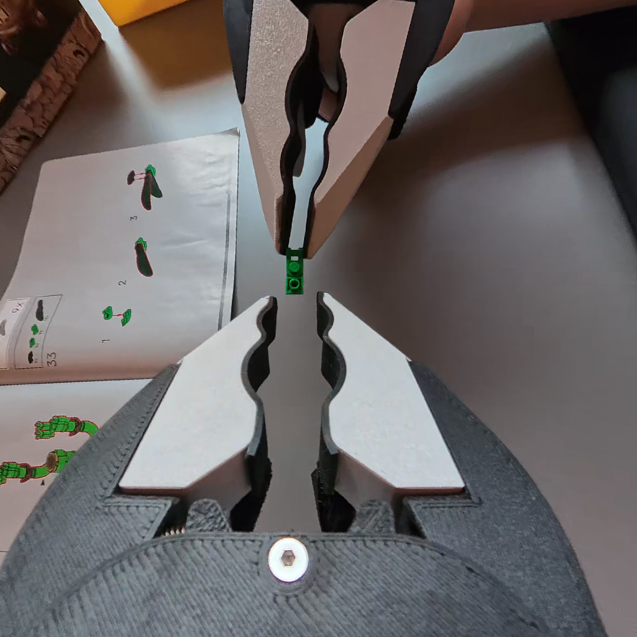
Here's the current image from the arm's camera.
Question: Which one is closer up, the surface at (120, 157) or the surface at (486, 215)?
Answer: surface at (486, 215)

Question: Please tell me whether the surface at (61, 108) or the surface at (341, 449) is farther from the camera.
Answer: surface at (61, 108)

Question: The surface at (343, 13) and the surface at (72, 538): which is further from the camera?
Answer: surface at (343, 13)

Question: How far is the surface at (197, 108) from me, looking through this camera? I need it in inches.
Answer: 11

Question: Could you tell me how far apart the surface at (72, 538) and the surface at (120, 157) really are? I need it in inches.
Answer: 12

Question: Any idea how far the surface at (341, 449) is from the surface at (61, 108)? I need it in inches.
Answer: 16

